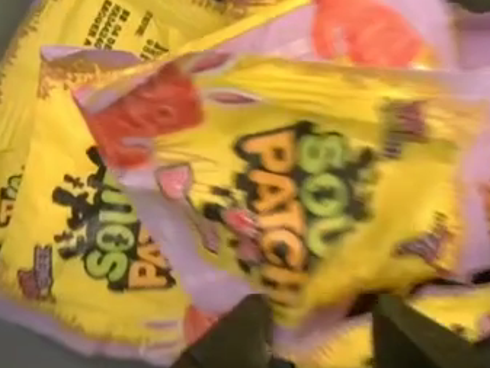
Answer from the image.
[request] Tell me whether the topmost yellow packet at (x=316, y=172) is above or below the gripper axis in the wrist view, and how far.
[reply] 32 millimetres up
[request] What's the along-axis gap between the gripper tips and the topmost yellow packet at (x=316, y=172)?
[reply] 5 millimetres
[request] Need the left-right offset of the topmost yellow packet at (x=316, y=172) wrt the fingertips.
[reply] 2 millimetres left
